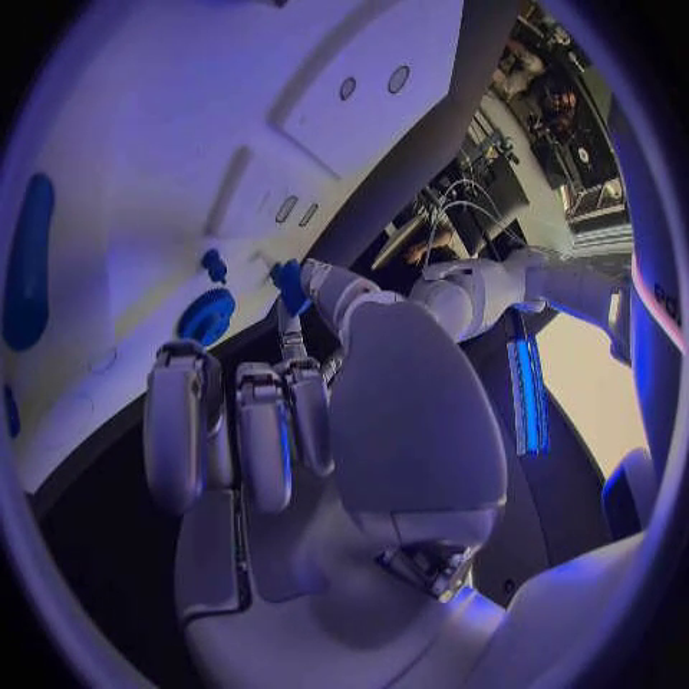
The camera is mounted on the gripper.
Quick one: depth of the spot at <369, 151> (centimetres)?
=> 15.5 centimetres
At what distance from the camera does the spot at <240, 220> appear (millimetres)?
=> 112 millimetres
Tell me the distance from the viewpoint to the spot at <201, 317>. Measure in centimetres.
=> 14.7 centimetres
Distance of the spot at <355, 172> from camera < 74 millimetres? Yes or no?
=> no
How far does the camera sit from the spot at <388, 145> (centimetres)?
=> 16.7 centimetres
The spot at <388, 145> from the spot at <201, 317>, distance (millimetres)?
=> 239 millimetres
